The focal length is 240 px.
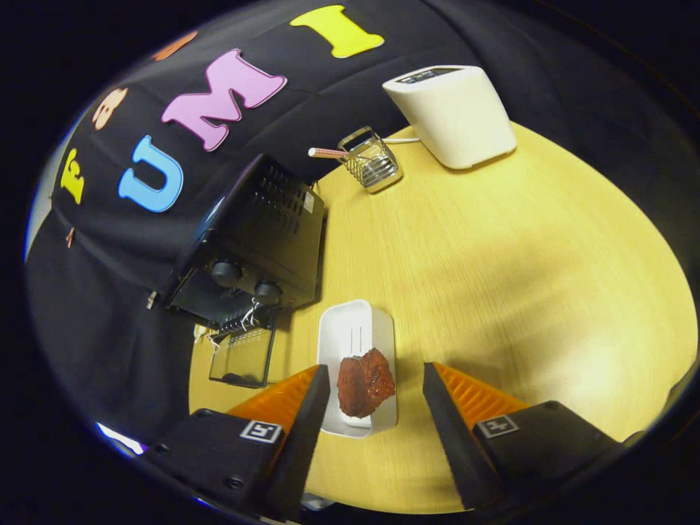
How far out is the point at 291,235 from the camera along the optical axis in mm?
346

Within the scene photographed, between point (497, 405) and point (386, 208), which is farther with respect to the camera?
point (386, 208)

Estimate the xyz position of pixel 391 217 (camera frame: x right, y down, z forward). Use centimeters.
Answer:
(6.1, -7.8, 34.9)

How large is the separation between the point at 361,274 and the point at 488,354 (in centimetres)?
19.8

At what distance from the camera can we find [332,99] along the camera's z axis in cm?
52.0

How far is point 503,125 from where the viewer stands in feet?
0.70

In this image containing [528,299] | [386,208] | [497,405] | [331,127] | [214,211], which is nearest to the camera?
[497,405]

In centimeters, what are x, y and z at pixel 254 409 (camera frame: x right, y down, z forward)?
(-4.6, 7.6, 8.4)

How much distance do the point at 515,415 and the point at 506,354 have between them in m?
0.12

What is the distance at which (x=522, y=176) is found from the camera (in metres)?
0.23

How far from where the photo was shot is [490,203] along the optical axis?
9.70 inches

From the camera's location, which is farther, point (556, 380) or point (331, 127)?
point (331, 127)

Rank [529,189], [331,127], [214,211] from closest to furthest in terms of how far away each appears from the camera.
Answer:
[529,189], [214,211], [331,127]

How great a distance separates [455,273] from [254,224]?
24.9 centimetres

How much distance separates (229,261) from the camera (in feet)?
0.83

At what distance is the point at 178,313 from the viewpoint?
394 millimetres

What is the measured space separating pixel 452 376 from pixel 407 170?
0.40 meters

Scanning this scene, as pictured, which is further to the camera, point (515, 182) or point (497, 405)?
point (515, 182)

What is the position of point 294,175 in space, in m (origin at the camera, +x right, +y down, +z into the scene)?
(-0.109, -0.191, 0.422)

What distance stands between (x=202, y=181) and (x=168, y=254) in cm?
46.7

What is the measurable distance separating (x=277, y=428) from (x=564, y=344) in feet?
0.66

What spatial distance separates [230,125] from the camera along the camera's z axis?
54.1 cm

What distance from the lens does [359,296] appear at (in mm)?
297
